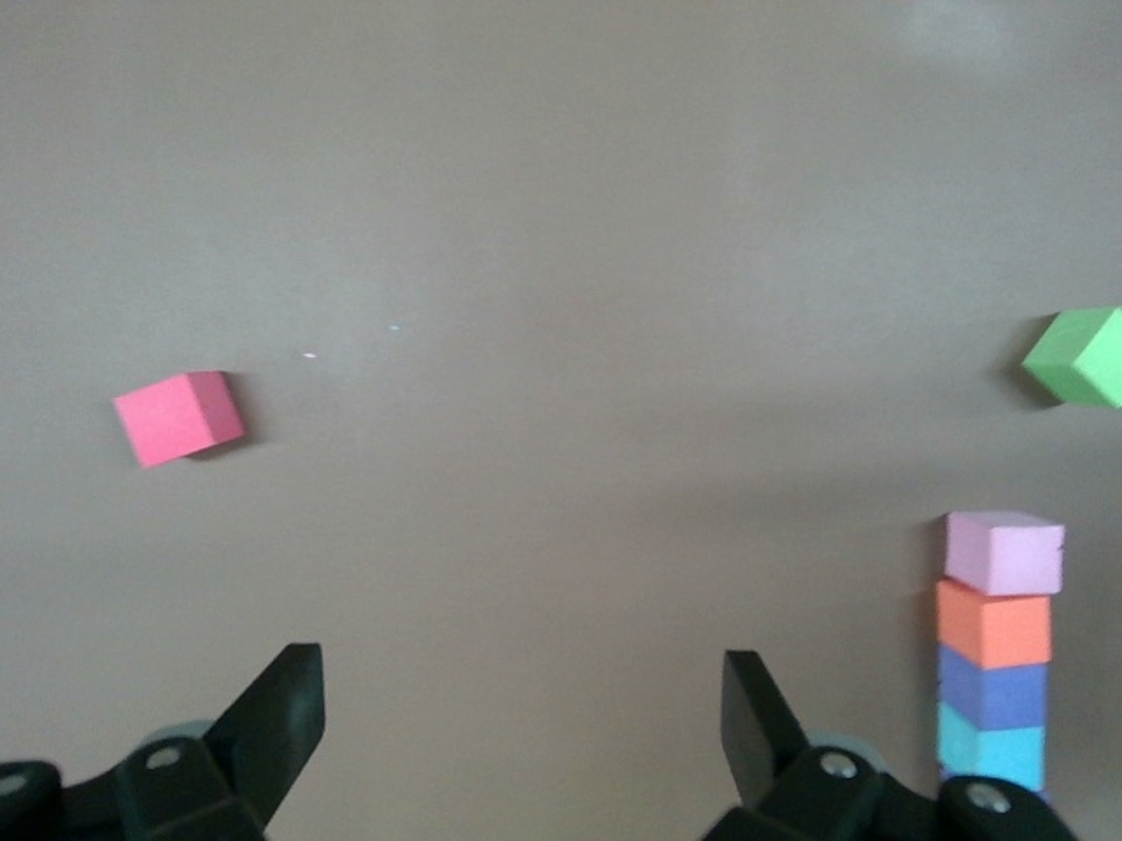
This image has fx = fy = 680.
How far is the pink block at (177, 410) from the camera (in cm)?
53.0
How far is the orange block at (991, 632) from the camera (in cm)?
58.6
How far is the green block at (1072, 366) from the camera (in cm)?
59.1
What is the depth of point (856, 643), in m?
0.639
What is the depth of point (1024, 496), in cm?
63.2
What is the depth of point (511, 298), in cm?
58.7
